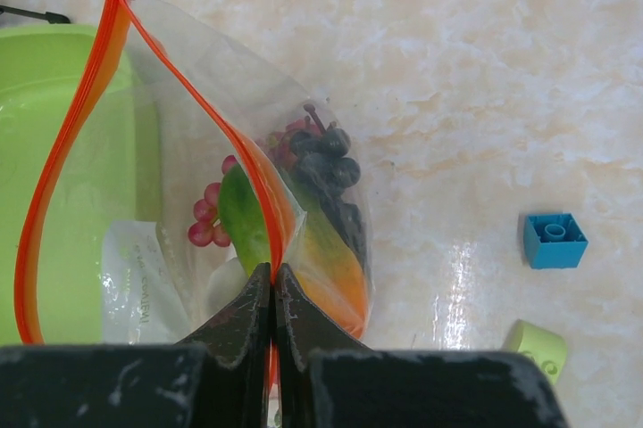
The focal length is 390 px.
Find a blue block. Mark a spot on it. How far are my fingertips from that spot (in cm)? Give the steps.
Where the fingertips would meet: pixel (274, 270), depth: about 14.9 cm
Blue block: pixel (555, 242), depth: about 27.7 cm
Forward = object depth - fingertip depth = 27.7 - 14.9 = 12.8 cm
Right of the fingertips: about 20.1 cm
Down from the fingertips: about -0.1 cm
Distance = sqrt(forward^2 + right^2 + down^2) = sqrt(12.8^2 + 20.1^2 + (-0.1)^2) = 23.8 cm
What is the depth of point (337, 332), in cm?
8.4
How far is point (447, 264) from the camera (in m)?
0.32
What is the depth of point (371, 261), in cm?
33.4
